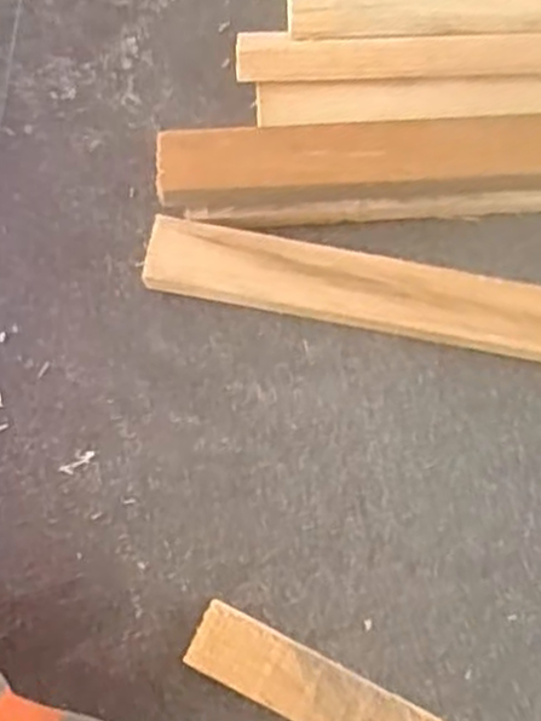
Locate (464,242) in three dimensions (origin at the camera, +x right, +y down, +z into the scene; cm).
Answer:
(11.6, -7.0, 53.1)

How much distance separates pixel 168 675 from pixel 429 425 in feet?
0.66

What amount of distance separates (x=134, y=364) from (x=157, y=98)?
175 millimetres

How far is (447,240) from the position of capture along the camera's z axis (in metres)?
0.53

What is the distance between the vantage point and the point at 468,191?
1.686 ft

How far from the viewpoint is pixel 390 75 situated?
53.7 cm

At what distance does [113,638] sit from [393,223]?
0.29 meters

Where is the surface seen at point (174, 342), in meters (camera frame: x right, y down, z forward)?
(-0.056, -0.010, 0.516)

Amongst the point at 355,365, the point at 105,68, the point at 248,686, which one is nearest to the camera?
the point at 248,686

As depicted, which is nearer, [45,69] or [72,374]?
[72,374]

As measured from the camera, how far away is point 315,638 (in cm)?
46.6

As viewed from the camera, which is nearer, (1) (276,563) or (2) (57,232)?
(1) (276,563)

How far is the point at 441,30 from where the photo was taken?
53.3 centimetres

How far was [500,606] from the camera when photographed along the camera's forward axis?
471 mm

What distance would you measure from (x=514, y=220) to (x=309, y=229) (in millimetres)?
124

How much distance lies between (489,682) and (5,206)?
404 mm

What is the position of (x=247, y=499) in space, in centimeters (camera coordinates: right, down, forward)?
(-1.3, 7.9, 49.1)

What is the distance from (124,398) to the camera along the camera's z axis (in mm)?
508

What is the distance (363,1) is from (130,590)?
363 millimetres

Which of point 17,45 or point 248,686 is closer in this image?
point 248,686

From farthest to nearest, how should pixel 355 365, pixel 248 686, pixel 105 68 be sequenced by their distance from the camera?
pixel 105 68 > pixel 355 365 > pixel 248 686

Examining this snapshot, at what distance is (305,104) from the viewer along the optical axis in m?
0.54

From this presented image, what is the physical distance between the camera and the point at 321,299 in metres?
0.51
